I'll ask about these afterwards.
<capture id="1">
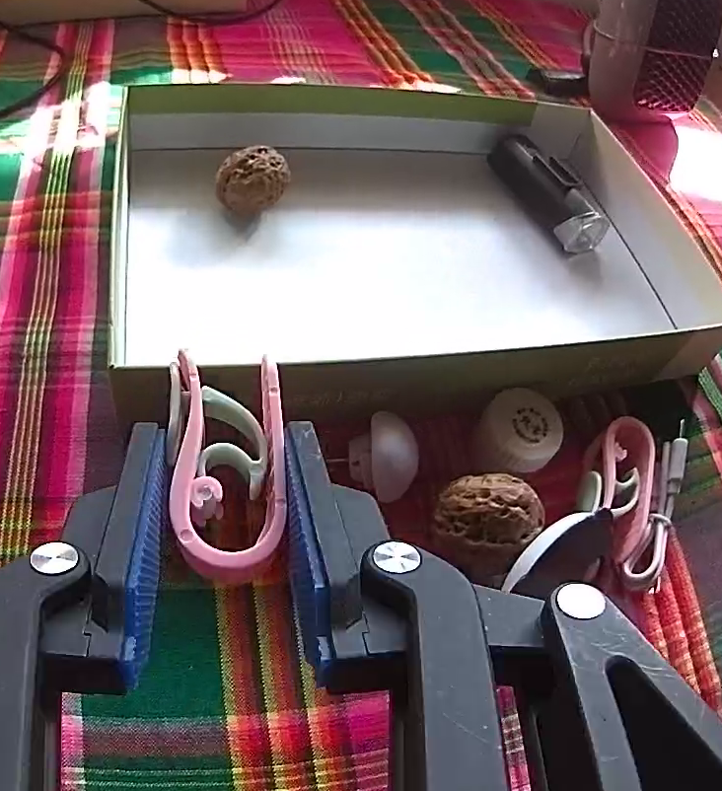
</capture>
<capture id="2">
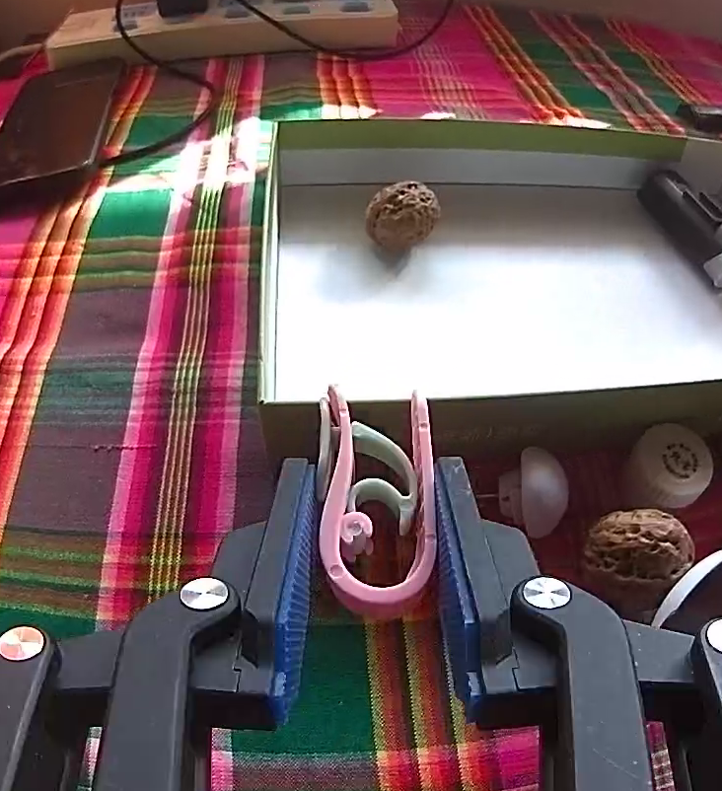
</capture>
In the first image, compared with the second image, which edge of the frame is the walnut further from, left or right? right
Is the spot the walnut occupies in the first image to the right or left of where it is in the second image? left
